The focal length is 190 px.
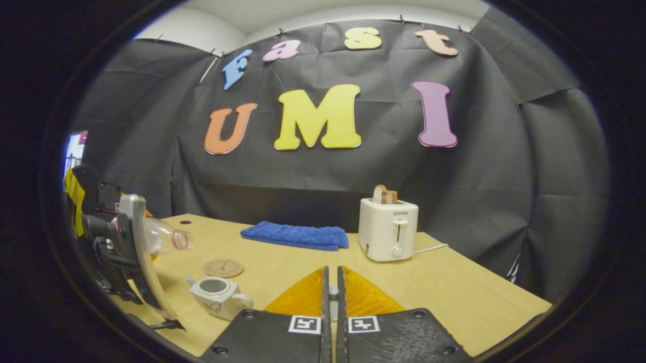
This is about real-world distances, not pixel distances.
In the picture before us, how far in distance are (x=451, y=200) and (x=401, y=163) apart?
251mm

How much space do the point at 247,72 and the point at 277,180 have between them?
2.686ft

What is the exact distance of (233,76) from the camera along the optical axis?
2.943 feet

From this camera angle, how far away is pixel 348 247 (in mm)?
526

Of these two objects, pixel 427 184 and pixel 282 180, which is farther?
pixel 282 180

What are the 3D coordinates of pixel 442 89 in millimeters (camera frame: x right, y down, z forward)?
(455, -417, 515)

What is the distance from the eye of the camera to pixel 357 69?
0.673 meters

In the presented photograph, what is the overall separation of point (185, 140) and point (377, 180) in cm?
112.3

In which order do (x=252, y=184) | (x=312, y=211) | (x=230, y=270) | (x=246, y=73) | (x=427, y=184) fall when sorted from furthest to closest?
1. (x=246, y=73)
2. (x=252, y=184)
3. (x=312, y=211)
4. (x=427, y=184)
5. (x=230, y=270)

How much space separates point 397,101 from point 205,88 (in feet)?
4.093

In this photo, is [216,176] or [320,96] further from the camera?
[216,176]

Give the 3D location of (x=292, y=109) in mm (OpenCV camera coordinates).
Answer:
(-135, -355, 737)

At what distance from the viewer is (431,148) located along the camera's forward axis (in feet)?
1.821

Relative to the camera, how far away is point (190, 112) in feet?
2.997

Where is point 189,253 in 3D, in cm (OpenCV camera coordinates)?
(-36.8, 21.3, 35.9)

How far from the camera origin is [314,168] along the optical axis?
69.0 centimetres

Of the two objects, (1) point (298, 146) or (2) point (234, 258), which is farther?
(1) point (298, 146)

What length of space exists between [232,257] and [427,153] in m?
0.714

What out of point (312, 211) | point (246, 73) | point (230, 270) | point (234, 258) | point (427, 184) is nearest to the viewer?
point (230, 270)

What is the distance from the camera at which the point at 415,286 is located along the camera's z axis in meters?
0.264

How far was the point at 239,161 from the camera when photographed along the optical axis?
2.581 feet

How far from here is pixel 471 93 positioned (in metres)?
0.476

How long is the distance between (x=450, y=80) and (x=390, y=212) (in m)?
0.682
